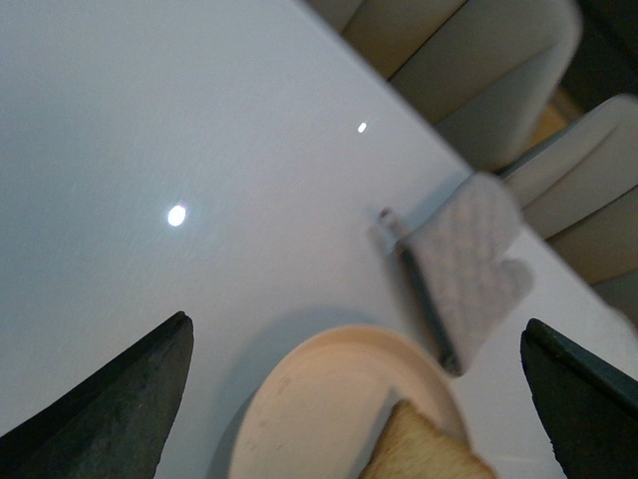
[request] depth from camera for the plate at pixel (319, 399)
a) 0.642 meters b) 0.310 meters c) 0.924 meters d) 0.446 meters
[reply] b
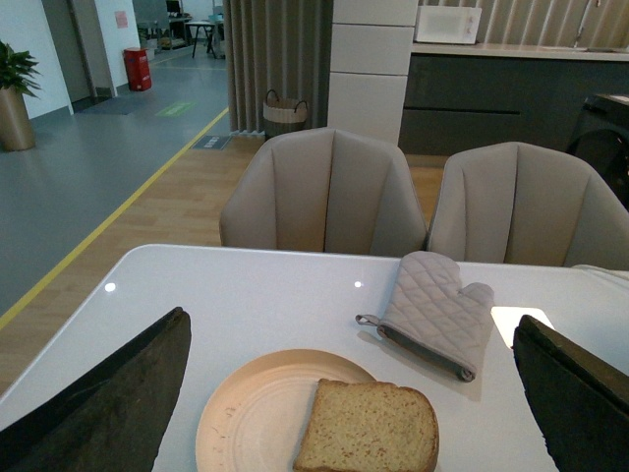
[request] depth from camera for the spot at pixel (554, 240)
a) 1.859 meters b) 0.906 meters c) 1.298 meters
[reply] b
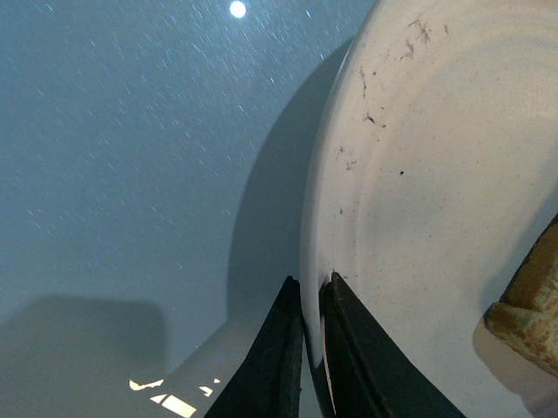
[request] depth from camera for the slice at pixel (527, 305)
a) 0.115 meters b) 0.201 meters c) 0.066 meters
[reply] a
